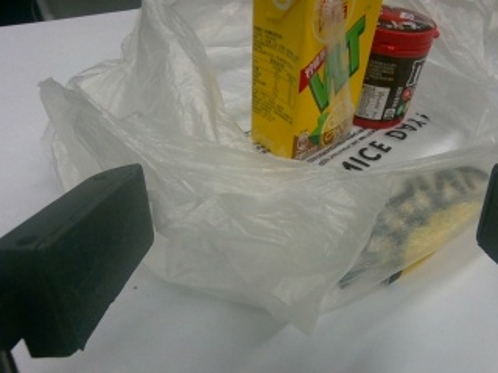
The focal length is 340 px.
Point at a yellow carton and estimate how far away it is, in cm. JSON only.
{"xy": [313, 34], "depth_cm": 17.0}
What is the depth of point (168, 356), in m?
0.133
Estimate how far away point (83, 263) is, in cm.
6.2
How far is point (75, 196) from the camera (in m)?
0.070
